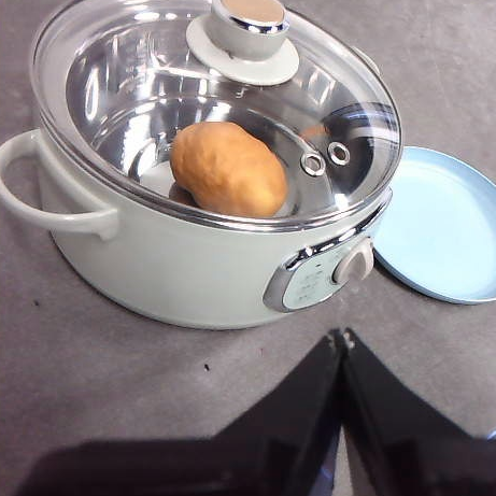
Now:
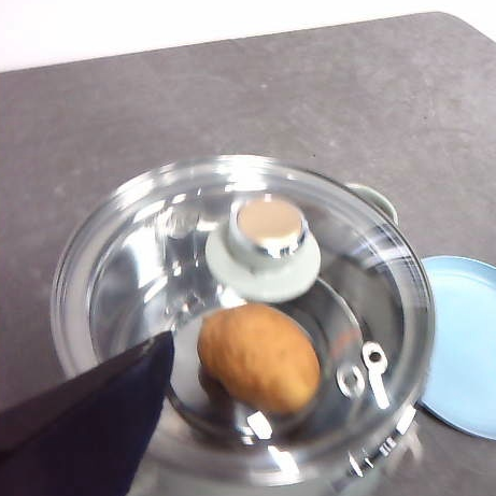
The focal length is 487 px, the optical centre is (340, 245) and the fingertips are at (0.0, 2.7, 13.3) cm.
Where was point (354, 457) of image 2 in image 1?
[309, 242]
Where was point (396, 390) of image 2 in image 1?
[359, 195]
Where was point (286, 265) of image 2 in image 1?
[264, 58]
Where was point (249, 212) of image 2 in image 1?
out of view
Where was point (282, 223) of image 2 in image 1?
[265, 10]
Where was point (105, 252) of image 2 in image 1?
[93, 36]
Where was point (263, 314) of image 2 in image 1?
[237, 130]
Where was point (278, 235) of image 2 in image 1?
[259, 19]
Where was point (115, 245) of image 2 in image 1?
[104, 36]
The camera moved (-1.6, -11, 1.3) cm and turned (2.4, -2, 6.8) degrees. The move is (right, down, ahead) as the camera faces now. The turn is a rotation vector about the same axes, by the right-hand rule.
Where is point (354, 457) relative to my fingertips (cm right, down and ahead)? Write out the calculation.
Same point in image 1: (309, 242)
Lens distortion: small
Corrected for the turn = (309, 242) rotated by (-2.4, 2, -6.8) degrees = (327, 265)
Parallax in y = 265 - 457 = -192 px
Pixels from centre = 265 - 245 = 20 px
Depth = (focal length * move down - pixels from centre * move ahead) / parallax = (487 * (-11) - 20 * 1.3) / (-192) = (-5357 - 26) / (-192) = -5383 / (-192) = 28.0 cm
Right of the camera = (x - centre x) * depth / focal length = (354 - 340) * 28.0 / 487 = 0.8 cm
Down from the camera = (y - centre y) * depth / focal length = (457 - 245) * 28.0 / 487 = 12.2 cm
Offset = (right, down, depth) - fingertips = (0.8, 12.2, 28.0) - (0.0, 2.7, 13.3) = (0.8, 9.5, 14.7) cm
If I closed now, would that point be between the fingertips? no
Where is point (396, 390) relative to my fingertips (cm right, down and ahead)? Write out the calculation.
Same point in image 1: (359, 195)
Lens distortion: small
Corrected for the turn = (359, 195) rotated by (-2.4, 2, -6.8) degrees = (371, 213)
Parallax in y = 213 - 390 = -177 px
Pixels from centre = 213 - 245 = -32 px
Depth = (focal length * move down - pixels from centre * move ahead) / parallax = (487 * (-11) - (-32) * 1.3) / (-177) = (-5357 - (-41.6)) / (-177) = -5315.4 / (-177) = 30.0 cm
Right of the camera = (x - centre x) * depth / focal length = (396 - 340) * 30.0 / 487 = 3.4 cm
Down from the camera = (y - centre y) * depth / focal length = (390 - 245) * 30.0 / 487 = 8.9 cm
Offset = (right, down, depth) - fingertips = (3.4, 8.9, 30.0) - (0.0, 2.7, 13.3) = (3.4, 6.2, 16.7) cm
If I closed now, would that point be between the fingertips? no
